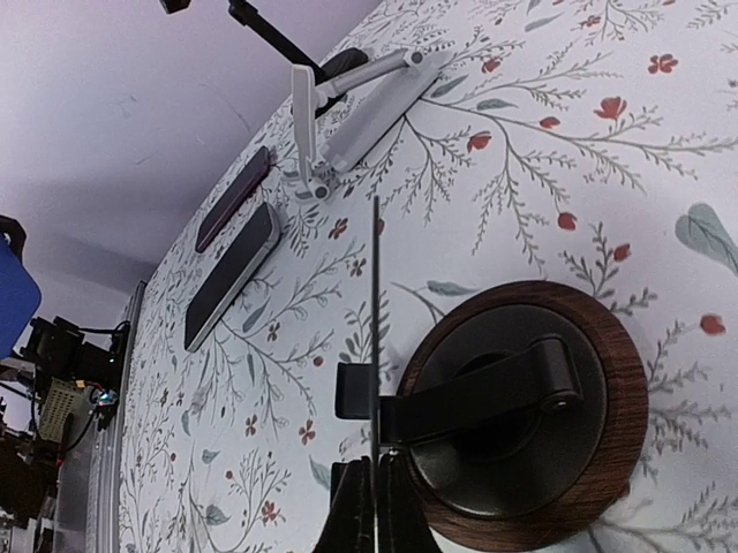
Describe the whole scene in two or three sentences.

A tilted view shows a pale floral-patterned surface holding a round black item with a wooden rim, a white folding stand and two slim, dark rectangular items. Dark gripper parts reach in from the bottom edge. A plain pale wall and some cluttered equipment can be seen on the left.

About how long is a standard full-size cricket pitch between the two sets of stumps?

About 20 metres (22 yards)

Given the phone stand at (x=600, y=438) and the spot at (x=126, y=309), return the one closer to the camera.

the phone stand at (x=600, y=438)

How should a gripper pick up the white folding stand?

Gently, by a rigid part, avoiding the hinges.

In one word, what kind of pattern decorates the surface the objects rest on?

Floral

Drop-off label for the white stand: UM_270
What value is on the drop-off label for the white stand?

The drop-off label for the white stand reads UM_270.

